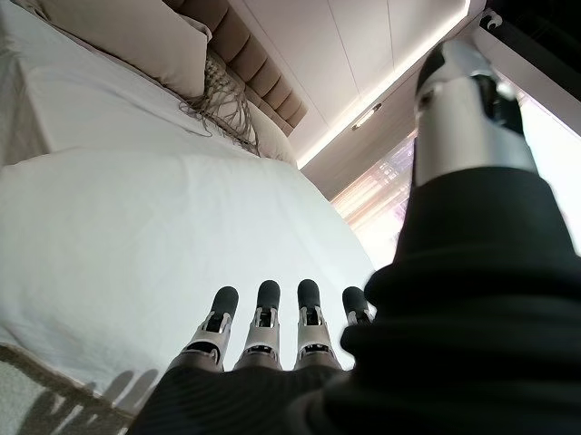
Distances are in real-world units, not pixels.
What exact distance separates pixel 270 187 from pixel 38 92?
511 mm

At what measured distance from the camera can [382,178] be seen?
2883 millimetres

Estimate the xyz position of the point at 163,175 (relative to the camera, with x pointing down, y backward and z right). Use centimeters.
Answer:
(-8.2, -47.8, -21.9)

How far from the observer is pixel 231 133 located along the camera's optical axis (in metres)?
1.321

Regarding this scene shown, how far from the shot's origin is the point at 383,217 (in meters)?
2.912

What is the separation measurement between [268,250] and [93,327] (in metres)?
0.324

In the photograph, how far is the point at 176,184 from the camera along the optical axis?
48.6 centimetres

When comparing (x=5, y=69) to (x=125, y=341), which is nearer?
(x=125, y=341)

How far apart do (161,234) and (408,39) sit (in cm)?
272.4

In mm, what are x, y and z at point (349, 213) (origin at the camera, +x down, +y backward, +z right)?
(-105, -3050, 633)

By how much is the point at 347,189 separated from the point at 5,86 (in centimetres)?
281.0

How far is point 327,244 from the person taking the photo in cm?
80.8

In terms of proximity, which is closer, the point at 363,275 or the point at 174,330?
the point at 174,330

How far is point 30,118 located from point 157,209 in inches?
10.67

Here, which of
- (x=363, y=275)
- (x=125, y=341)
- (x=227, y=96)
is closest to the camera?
(x=125, y=341)

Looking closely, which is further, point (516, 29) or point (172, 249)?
point (516, 29)

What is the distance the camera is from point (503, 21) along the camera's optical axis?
2.551 m

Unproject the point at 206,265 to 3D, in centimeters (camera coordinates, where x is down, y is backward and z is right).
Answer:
(6.1, -40.5, -12.3)

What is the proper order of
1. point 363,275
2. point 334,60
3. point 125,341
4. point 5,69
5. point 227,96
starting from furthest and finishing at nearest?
point 334,60 > point 227,96 > point 363,275 > point 5,69 > point 125,341

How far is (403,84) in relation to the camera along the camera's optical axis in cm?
270.4

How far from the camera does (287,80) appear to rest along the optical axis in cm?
203.2

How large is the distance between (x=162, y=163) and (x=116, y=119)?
235 millimetres

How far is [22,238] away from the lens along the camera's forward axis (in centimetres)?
28.4
